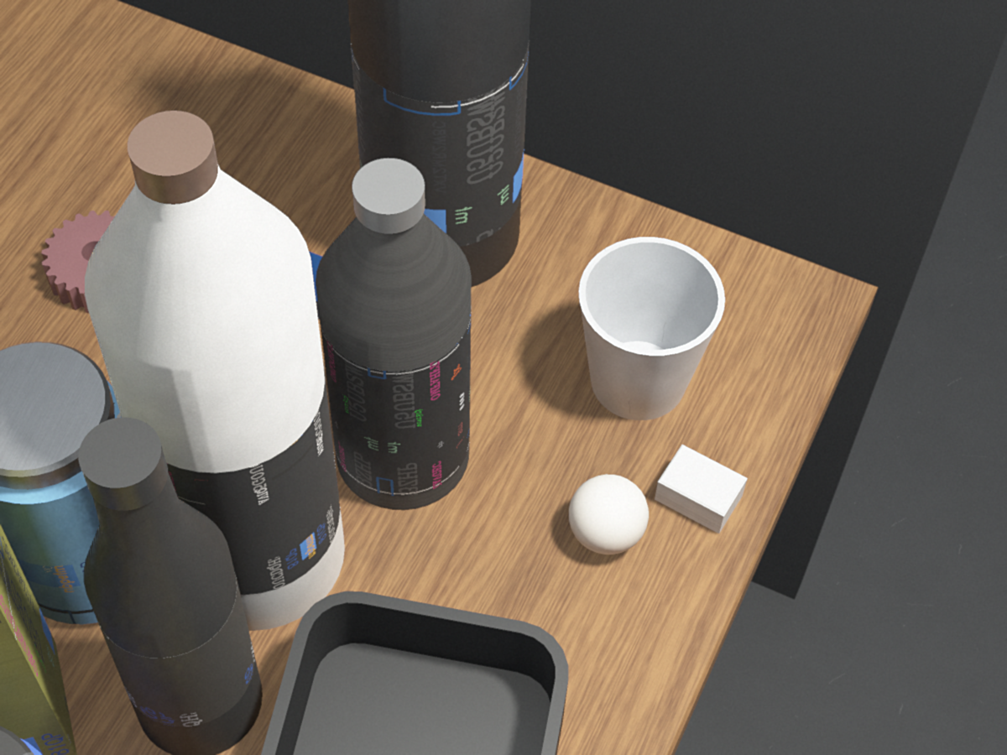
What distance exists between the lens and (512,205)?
930mm

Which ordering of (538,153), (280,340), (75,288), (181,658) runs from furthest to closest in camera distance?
(538,153) → (75,288) → (181,658) → (280,340)

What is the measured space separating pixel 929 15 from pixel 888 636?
786 millimetres

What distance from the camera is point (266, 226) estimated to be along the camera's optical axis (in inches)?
25.67

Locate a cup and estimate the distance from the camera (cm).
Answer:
[647, 315], 92.2 cm

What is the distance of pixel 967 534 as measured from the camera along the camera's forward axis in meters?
1.736

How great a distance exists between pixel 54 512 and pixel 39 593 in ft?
0.278

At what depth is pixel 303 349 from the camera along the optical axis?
68.5 cm

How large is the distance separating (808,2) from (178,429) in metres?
0.576

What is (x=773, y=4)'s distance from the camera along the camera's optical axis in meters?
1.104

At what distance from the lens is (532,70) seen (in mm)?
1256

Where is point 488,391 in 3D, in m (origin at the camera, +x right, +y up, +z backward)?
(-0.008, -0.007, -0.923)

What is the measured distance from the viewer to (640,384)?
87.5cm

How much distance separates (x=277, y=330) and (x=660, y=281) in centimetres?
29.8

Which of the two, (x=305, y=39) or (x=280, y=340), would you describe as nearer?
(x=280, y=340)

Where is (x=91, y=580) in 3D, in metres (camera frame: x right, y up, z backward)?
(-0.165, -0.081, -0.693)

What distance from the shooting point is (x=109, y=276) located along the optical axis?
2.124 feet

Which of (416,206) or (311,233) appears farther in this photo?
(311,233)
